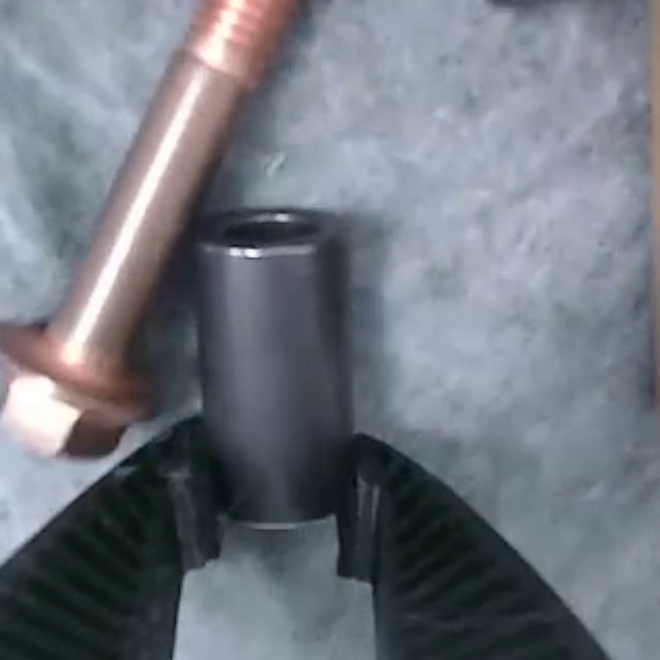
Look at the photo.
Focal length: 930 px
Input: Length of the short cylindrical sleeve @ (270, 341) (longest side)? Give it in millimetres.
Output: Roughly 39 mm at its longest.
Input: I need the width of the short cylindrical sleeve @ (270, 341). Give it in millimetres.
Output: Something like 18 mm.
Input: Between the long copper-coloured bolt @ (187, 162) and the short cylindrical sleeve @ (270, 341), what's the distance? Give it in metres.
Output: Somewhere around 0.022 m.
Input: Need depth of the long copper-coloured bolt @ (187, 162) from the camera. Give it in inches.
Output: Close to 4.1 in.
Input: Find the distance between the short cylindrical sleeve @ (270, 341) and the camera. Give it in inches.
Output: It's roughly 4.1 in from the lens.
